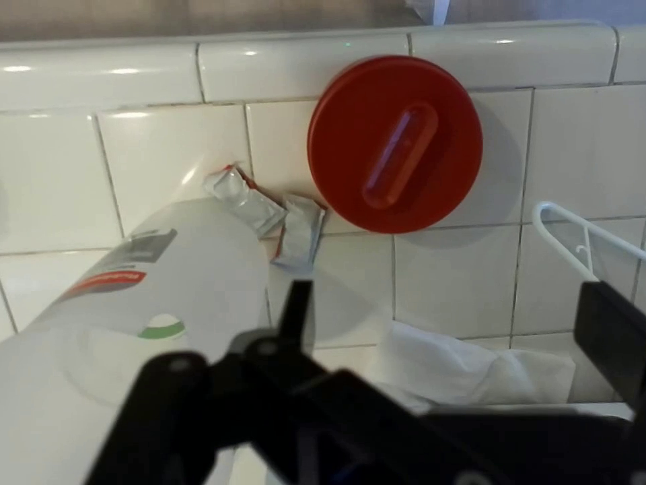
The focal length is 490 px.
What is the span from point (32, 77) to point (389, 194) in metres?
0.274

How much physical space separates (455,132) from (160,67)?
21.9 centimetres

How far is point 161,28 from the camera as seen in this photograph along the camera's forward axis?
121.8 centimetres

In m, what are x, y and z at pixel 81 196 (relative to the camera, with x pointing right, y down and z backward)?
(-0.192, -0.037, -0.408)

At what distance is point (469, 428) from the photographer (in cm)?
8.9

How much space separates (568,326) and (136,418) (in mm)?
444

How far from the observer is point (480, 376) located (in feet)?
1.487

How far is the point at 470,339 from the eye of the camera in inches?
17.87

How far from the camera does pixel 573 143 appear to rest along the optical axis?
383mm

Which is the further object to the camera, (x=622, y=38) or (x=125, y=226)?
(x=125, y=226)

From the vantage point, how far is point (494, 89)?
36.8 centimetres

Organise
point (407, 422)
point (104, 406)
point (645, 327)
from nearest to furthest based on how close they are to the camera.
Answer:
point (407, 422)
point (645, 327)
point (104, 406)

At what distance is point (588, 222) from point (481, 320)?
0.414ft

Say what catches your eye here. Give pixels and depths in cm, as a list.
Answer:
- lid [396,144]: 31.8 cm

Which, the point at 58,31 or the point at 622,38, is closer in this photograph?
the point at 622,38

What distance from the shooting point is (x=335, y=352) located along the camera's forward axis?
18.11 inches

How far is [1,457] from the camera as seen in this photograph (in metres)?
0.259

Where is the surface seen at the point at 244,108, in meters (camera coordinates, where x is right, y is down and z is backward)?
(-0.059, -0.103, -0.383)
